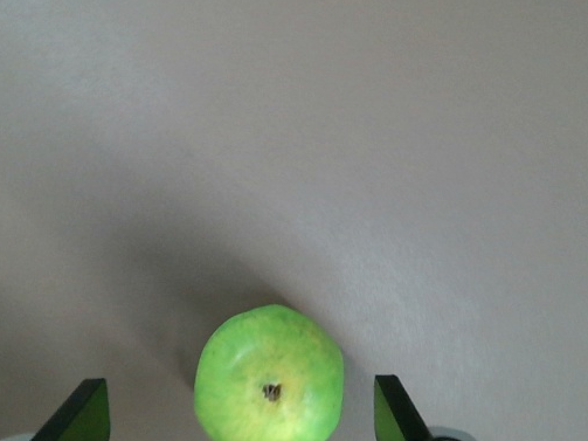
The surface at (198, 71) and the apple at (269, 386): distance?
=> approximately 201 mm
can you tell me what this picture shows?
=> a round green fruit that looks like an apple sits on a plain greyish surface between the two fingers of a gripper.
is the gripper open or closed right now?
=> it's open
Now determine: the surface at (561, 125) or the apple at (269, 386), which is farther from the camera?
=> the surface at (561, 125)
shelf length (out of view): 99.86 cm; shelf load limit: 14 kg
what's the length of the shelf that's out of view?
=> 99.86 cm
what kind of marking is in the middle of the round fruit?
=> a small dark brown spot
